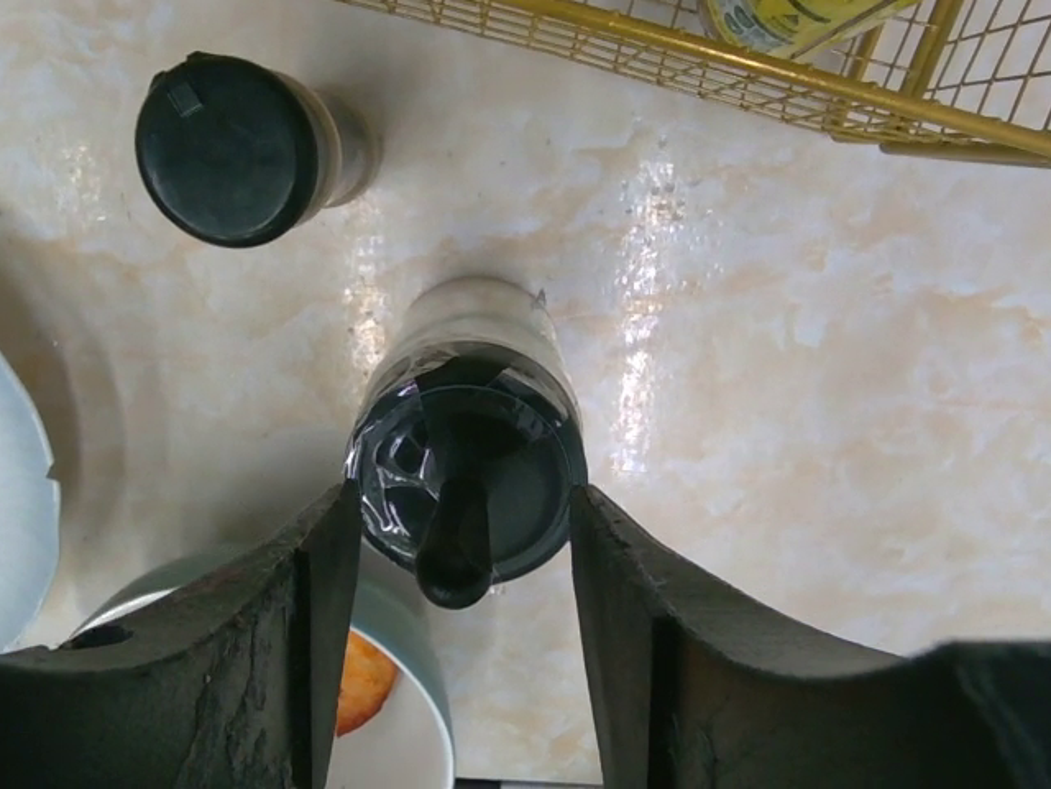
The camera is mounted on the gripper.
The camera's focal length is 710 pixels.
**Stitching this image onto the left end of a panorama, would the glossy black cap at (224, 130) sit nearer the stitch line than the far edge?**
No

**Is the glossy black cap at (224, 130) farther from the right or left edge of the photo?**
Right

